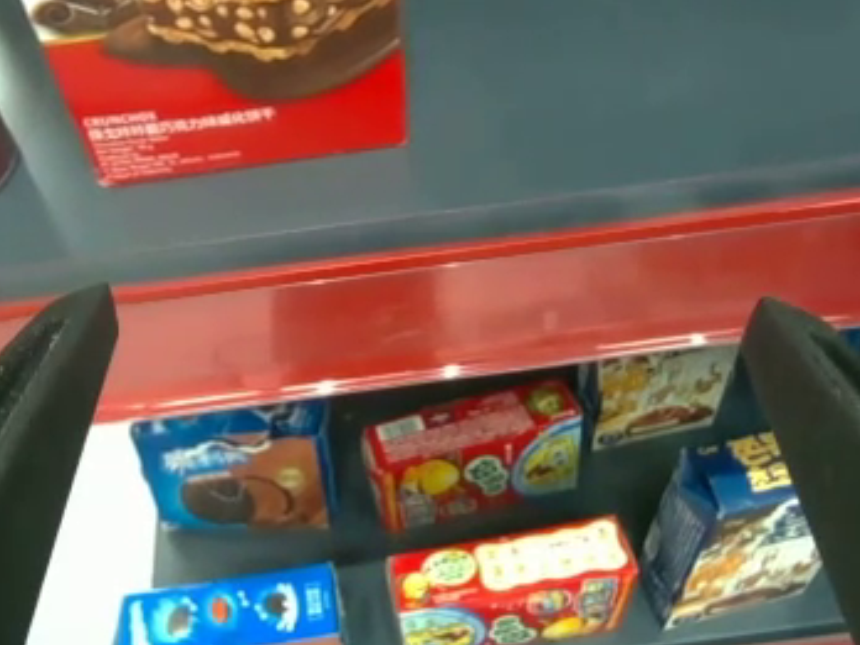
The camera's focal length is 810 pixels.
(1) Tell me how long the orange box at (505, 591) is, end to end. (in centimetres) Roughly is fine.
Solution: 13 cm
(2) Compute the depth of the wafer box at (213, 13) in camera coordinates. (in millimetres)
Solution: 193 mm
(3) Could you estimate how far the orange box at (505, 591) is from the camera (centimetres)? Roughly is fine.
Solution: 45 cm
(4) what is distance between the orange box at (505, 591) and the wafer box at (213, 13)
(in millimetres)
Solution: 349 mm
